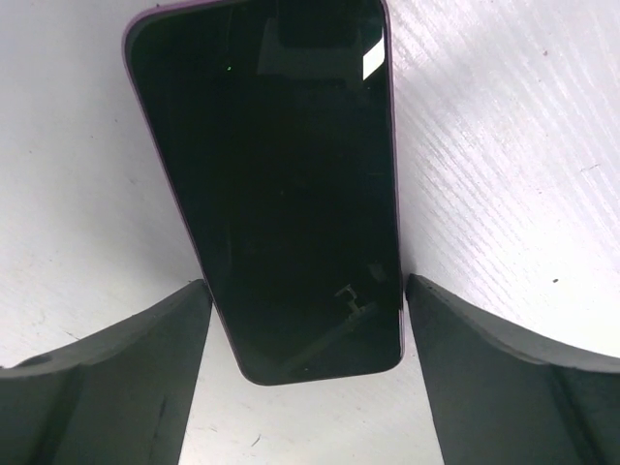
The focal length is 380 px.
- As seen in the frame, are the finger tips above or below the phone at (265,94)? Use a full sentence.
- The finger tips appear below the phone at (265,94) in the frame.
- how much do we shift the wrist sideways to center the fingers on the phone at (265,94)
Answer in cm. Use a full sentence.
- The TCP must translate sideways to align with the phone at (265,94), by 1.1cm left.
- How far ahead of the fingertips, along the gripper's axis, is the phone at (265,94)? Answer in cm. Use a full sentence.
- The fingertips would draw level with the phone at (265,94) after a forward move of 1.6cm.
